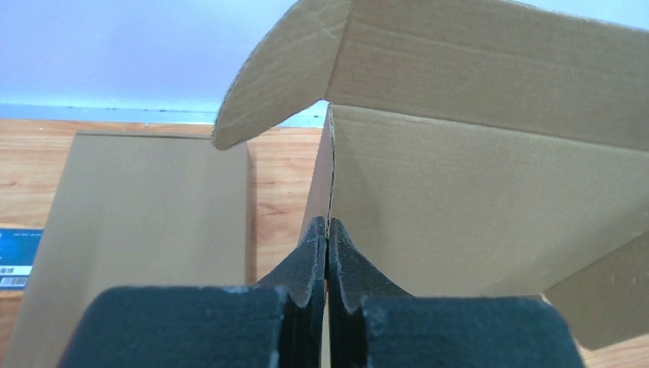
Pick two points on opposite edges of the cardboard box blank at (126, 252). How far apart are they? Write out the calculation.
True span ≈ 18.4 cm
Edges: (39, 249), (247, 257)
Span in pixels = sqrt((247 - 39)^2 + (257 - 249)^2) = 208 px
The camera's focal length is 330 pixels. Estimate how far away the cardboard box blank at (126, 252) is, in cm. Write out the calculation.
Depth = focal length * true span / span in pixels = 330 * 18.4 / 208 = 29.2 cm
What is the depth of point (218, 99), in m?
0.474
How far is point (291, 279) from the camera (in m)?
0.082
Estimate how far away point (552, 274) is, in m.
0.284
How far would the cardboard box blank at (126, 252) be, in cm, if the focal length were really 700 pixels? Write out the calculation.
Depth = focal length * true span / span in pixels = 700 * 18.4 / 208 = 61.9 cm
